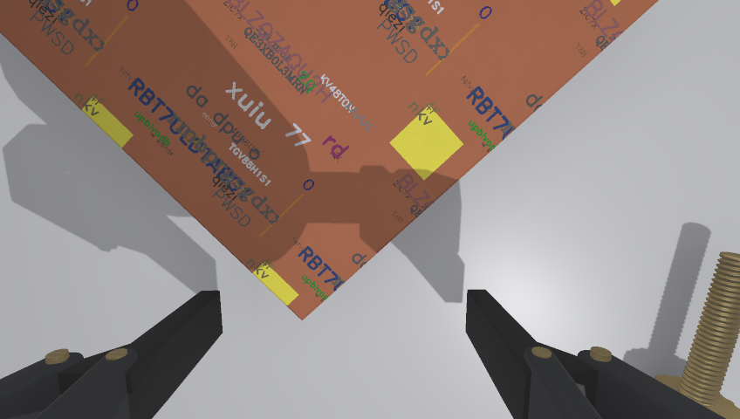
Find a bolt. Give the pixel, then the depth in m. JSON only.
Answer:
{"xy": [714, 342], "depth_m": 0.137}

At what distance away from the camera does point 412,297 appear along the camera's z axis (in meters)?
0.155

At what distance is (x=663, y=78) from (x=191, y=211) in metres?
0.182

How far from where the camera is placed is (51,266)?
0.155m

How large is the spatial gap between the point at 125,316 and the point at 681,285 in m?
0.243

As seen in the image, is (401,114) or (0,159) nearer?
(401,114)

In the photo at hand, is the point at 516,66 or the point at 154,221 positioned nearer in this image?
the point at 516,66

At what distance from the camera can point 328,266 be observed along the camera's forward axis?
0.124 m

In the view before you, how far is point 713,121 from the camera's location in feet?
0.454

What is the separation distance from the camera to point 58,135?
145 mm

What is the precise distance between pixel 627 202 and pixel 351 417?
0.505ft

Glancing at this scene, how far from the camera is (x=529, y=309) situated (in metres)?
0.155

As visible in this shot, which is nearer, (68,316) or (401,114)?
(401,114)

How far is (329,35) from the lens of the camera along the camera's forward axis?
110mm

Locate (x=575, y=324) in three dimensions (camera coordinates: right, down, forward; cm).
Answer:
(9.0, 5.0, 15.5)

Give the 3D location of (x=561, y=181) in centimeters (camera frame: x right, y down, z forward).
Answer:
(7.8, -1.2, 14.4)

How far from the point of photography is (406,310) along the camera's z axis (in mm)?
156
